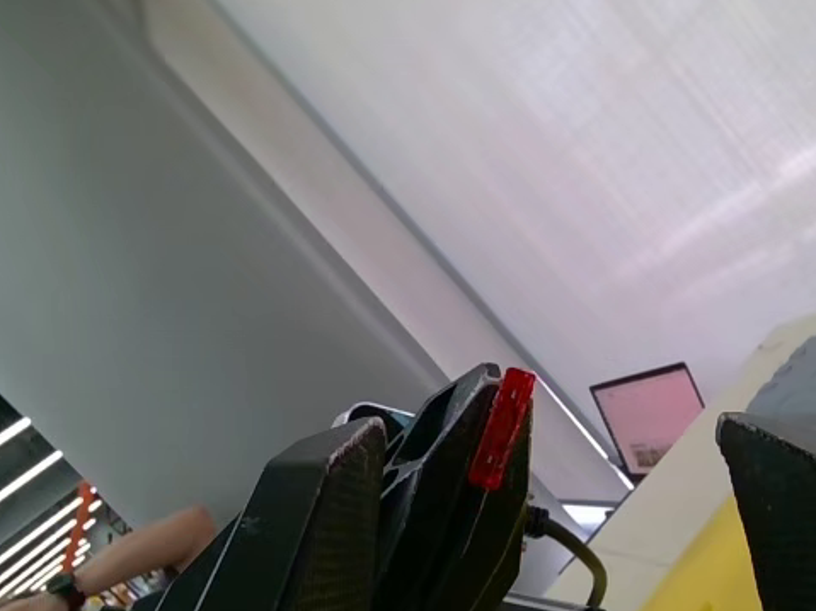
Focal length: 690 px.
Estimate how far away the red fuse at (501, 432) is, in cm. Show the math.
Actual span: about 2.2 cm
Opposite edges: (482, 487), (523, 372)
Apparent span = sqrt((523 - 482)^2 + (487 - 372)^2) = 122 px
Distance = focal length * actual span / apparent span = 690 * 2.2 / 122 = 12.4 cm
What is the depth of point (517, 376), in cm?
12.3
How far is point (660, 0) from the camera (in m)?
0.839
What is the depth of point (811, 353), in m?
0.691
